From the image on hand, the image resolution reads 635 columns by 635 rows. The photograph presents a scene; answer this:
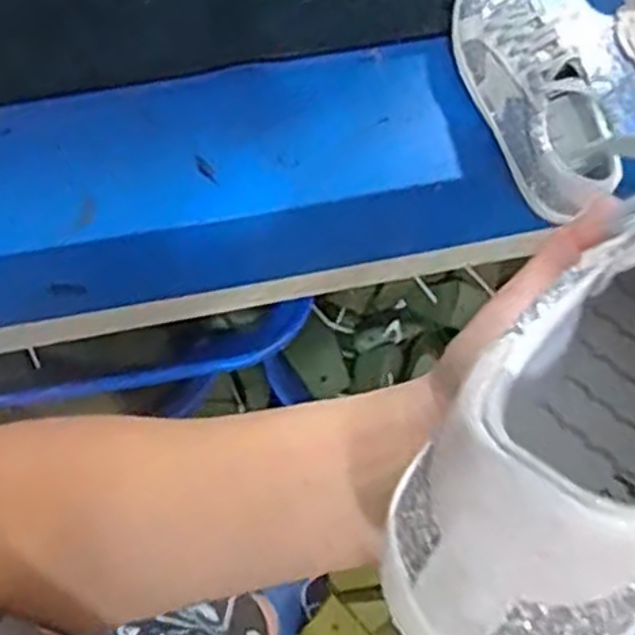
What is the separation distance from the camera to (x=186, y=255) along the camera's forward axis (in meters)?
0.782

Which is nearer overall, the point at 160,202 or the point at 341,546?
the point at 341,546

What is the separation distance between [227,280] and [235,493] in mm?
539

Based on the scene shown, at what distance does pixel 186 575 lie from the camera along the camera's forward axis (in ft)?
1.089

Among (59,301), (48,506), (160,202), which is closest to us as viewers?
(48,506)

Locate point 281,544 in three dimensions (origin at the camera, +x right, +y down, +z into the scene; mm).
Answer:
(-14, 85, 327)

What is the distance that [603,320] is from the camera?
334 millimetres

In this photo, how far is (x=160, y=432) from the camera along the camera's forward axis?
0.343 m

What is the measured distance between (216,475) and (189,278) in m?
0.529

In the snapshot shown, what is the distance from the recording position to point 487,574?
19.2 cm

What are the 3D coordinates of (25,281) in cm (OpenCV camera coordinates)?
(-26.1, -3.2, 76.9)

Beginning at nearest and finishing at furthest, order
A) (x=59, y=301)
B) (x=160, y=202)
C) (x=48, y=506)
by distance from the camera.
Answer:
1. (x=48, y=506)
2. (x=160, y=202)
3. (x=59, y=301)

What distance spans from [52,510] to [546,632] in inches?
7.47

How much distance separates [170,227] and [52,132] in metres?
0.139

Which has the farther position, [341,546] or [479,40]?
[479,40]

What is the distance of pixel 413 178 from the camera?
30.07 inches

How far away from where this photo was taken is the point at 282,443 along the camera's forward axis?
32.2 centimetres

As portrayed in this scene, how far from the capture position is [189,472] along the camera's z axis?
0.323 meters

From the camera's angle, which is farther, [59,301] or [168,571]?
[59,301]

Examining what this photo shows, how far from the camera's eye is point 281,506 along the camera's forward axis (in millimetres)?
324

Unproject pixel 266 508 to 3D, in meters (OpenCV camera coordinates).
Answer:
(-0.019, 0.070, 0.324)

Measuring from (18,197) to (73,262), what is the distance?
0.235 feet

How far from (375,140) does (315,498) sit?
50.5cm
